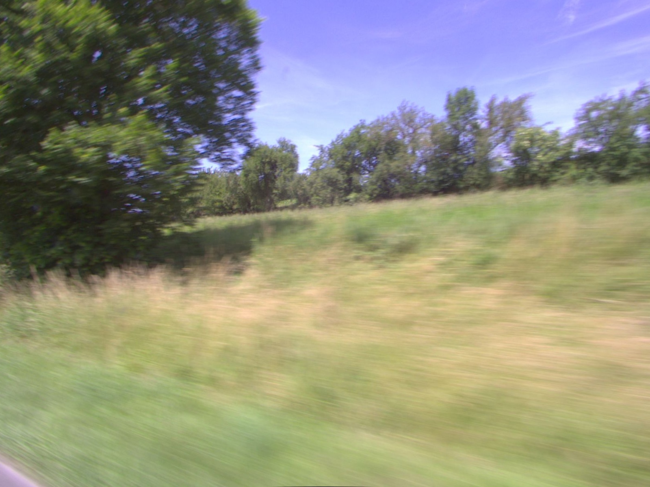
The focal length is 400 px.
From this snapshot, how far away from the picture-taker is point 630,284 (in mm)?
6014

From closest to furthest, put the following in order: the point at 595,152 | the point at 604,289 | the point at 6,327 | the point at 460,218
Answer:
1. the point at 604,289
2. the point at 6,327
3. the point at 460,218
4. the point at 595,152

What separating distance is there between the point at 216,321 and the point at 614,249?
6375mm

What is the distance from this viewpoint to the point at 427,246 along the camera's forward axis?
8821 millimetres

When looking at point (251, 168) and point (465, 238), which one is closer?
point (465, 238)

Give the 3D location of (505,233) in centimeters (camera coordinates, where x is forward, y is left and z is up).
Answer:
(808, -363, 18)

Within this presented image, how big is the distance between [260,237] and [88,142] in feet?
17.3

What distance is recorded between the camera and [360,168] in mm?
33883

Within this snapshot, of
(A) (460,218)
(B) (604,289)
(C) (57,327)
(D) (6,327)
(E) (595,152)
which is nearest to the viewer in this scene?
(B) (604,289)

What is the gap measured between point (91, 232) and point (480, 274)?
985 centimetres

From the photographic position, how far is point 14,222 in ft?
46.9

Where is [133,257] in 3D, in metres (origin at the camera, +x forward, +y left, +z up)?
(10.53, 5.09, -0.35)

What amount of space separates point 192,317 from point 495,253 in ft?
16.9

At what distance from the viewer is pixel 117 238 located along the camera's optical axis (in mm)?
10482

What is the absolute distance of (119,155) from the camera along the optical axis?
24.9 ft

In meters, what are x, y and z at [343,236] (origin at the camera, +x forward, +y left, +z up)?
(10.06, -0.46, 0.16)

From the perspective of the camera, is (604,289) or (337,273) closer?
(604,289)

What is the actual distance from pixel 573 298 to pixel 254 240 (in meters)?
8.19

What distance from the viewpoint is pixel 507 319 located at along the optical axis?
5.19m

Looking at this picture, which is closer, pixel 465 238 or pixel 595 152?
pixel 465 238

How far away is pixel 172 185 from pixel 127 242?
8.99 feet

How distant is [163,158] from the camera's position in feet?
29.5

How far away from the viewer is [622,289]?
6081mm
